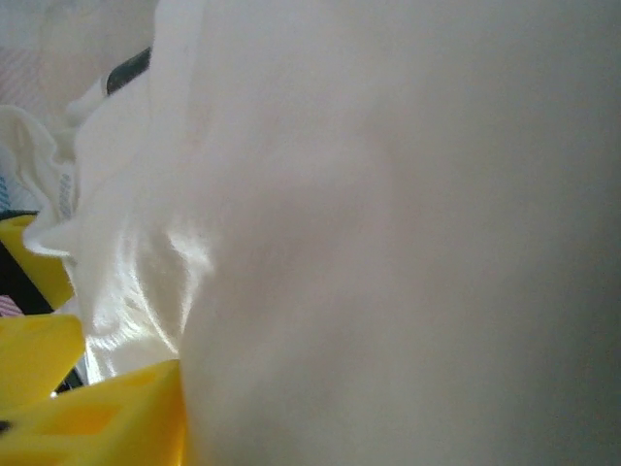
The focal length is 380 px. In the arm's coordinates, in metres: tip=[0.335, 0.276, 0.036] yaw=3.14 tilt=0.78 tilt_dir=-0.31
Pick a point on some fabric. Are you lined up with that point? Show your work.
Fabric: at (345, 204)
Where the gripper would land if it went straight down: (312, 378)
Error right in the picture ≈ 0.014 m
Error up in the picture ≈ 0.045 m
Picture right, in the arm's axes = (cos(yaw), sin(yaw)) = (cos(3.14), sin(3.14)) = (-1.000, 0.002)
Picture up, in the arm's axes = (-sin(yaw), cos(yaw)) = (-0.002, -1.000)
Move = error right × picture right + error up × picture up = 0.014 × (-1.000, 0.002) + 0.045 × (-0.002, -1.000) = (-0.014, -0.045) m
New position = tip + move = (0.335, 0.276) + (-0.014, -0.045) = (0.321, 0.231) m
Distance to move = √((-0.014)² + (-0.045)²) = 0.047 m
Lined up (within 0.02 m)? 0.047 ≥ 0.02, so no
